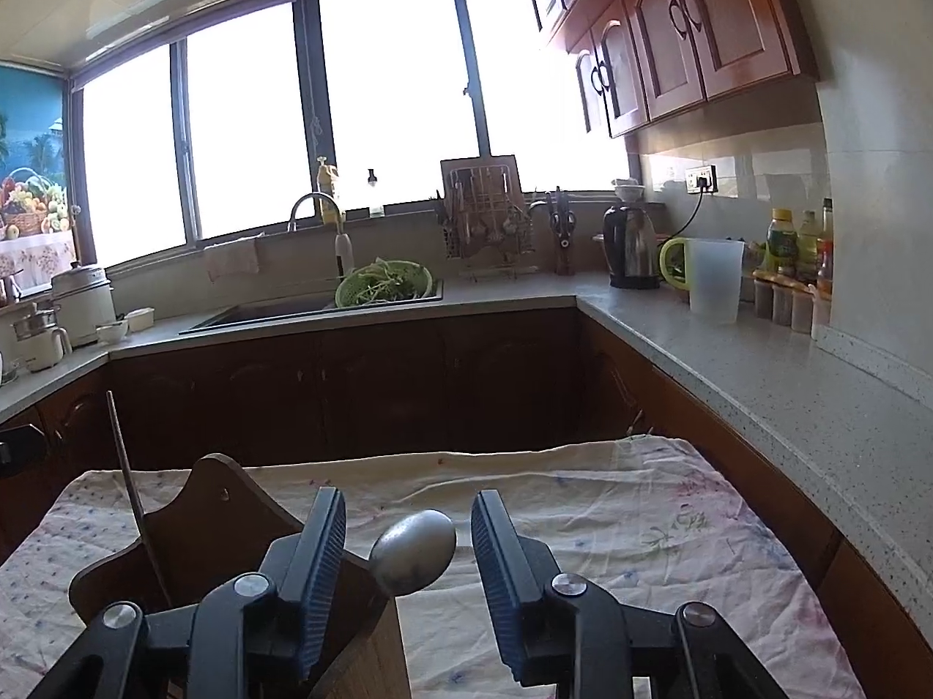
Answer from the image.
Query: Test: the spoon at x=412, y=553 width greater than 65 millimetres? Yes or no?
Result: No.
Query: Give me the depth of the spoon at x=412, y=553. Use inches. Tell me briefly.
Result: Measured from the camera, the spoon at x=412, y=553 is 5.7 inches away.
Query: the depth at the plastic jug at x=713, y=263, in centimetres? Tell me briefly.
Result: The plastic jug at x=713, y=263 sits 69.4 centimetres from the camera.
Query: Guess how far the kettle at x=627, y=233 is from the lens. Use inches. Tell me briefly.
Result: The camera is separated from the kettle at x=627, y=233 by 41.7 inches.
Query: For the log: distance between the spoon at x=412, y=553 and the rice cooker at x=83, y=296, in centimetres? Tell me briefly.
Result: Straight-line distance, the spoon at x=412, y=553 to the rice cooker at x=83, y=296: 181.0 centimetres.
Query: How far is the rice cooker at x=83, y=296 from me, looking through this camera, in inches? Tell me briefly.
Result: The distance between the lens and the rice cooker at x=83, y=296 is 55.1 inches.
